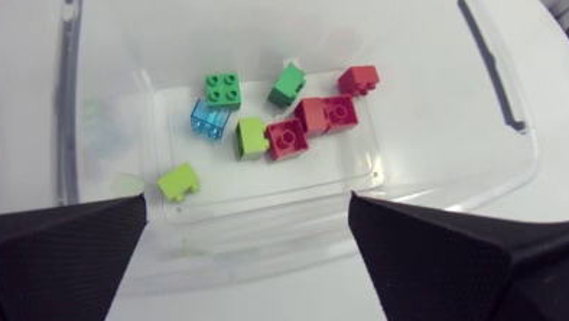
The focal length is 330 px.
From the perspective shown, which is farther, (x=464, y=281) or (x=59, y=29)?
(x=59, y=29)

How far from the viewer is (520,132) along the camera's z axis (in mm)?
188

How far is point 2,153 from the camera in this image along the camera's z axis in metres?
0.25

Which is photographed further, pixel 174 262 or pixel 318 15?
pixel 174 262

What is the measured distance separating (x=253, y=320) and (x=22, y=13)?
1.445 ft

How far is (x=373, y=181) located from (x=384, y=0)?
0.18m

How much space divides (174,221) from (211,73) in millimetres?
142

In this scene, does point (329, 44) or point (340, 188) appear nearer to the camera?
point (329, 44)

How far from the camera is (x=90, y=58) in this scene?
6.04 inches

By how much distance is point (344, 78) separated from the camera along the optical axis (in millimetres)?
331

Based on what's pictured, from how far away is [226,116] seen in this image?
293mm

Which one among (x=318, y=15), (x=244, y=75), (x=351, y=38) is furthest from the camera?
(x=244, y=75)

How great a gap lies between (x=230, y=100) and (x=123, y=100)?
104 mm

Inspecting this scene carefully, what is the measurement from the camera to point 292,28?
24.5 centimetres

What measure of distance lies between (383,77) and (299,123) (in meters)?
0.14

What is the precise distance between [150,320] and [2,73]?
317 mm

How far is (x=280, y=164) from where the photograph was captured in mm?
316

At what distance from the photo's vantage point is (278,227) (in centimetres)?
30.4

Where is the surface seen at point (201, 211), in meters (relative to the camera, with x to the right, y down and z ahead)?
(-0.075, 0.048, 0.290)

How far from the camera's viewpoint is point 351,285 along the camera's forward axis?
12.16 inches

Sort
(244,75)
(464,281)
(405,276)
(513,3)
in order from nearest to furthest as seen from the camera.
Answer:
(464,281)
(405,276)
(244,75)
(513,3)

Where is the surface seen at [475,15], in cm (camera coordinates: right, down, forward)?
(15.1, -10.4, 20.3)

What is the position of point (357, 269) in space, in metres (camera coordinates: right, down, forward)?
(0.075, 0.111, 0.314)
